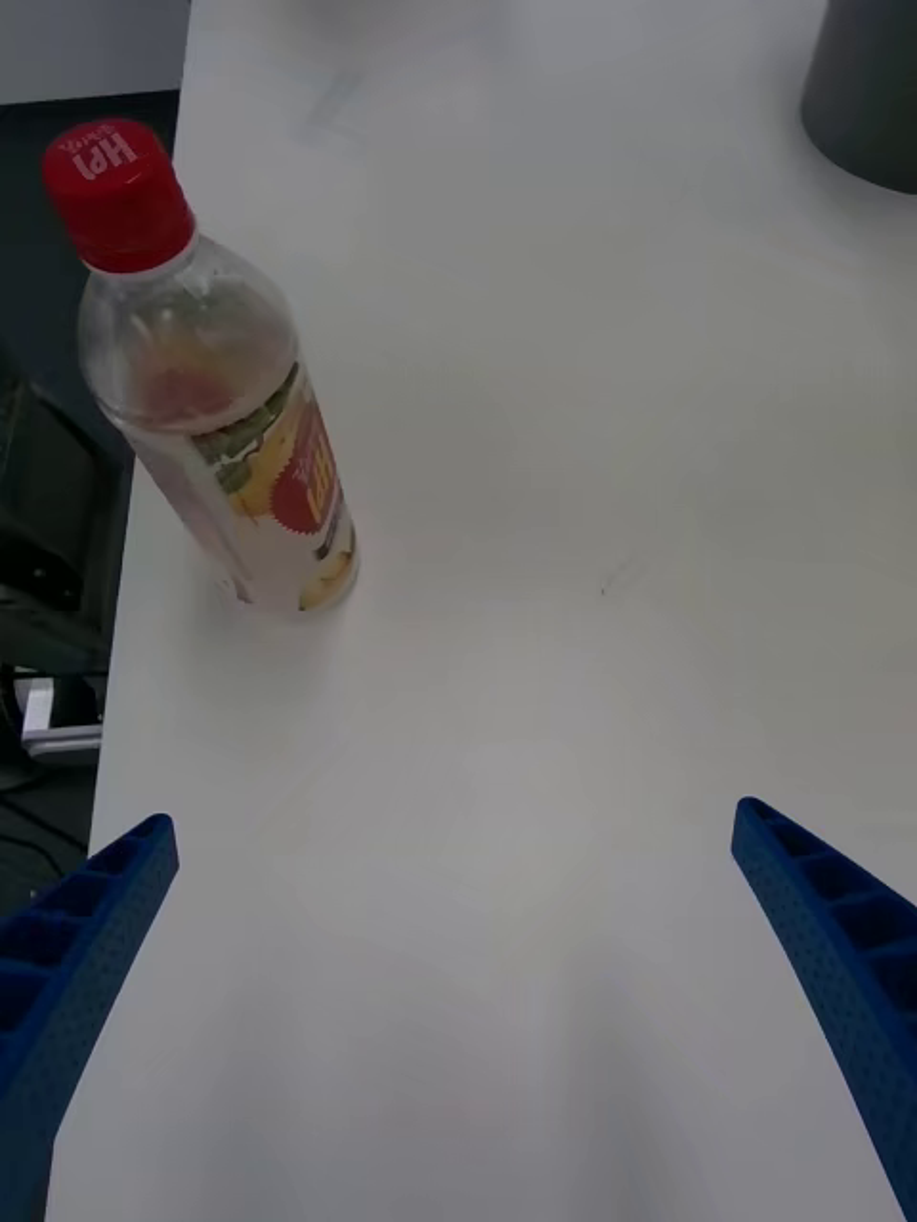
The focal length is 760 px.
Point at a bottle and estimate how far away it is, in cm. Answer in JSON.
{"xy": [201, 367], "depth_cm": 21.5}
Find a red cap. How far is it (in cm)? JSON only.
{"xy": [113, 193], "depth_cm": 17.6}
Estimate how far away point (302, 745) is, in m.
0.325
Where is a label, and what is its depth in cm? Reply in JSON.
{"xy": [272, 503], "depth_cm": 27.3}
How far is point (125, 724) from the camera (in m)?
0.326
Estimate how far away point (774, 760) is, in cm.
32.0
